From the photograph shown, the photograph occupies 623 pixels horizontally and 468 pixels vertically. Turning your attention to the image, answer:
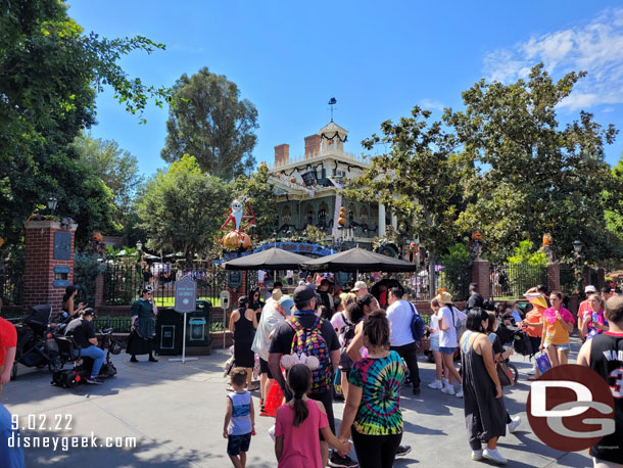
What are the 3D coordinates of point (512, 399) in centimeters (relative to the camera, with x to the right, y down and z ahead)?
(325, 267, 699)

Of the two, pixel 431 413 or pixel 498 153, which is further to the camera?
pixel 498 153

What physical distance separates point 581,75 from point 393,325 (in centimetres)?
2069

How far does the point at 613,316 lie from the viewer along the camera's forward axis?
3.19 m

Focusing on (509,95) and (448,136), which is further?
(509,95)

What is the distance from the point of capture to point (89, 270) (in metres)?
13.4

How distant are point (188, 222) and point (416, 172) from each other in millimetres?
19250

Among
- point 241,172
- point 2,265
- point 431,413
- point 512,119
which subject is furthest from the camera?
point 241,172

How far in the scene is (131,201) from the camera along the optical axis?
145 ft

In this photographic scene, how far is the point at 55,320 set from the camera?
9.98m

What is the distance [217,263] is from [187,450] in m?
9.57

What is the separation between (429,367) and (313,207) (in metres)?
32.0

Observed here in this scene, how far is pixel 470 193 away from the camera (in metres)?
18.7

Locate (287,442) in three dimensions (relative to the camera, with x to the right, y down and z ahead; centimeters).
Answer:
(-16, 139, 288)

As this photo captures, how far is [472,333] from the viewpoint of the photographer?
4.64 metres

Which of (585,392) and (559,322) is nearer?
(585,392)

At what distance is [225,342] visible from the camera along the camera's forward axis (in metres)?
11.8

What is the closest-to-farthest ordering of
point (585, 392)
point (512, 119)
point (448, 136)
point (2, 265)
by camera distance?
point (585, 392) < point (2, 265) < point (448, 136) < point (512, 119)

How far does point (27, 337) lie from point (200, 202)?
2337 centimetres

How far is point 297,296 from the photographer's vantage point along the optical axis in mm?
4152

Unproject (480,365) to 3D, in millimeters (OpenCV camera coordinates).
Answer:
(1783, 1384, 4559)

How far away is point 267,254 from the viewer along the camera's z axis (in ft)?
35.8

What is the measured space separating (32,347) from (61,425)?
322cm
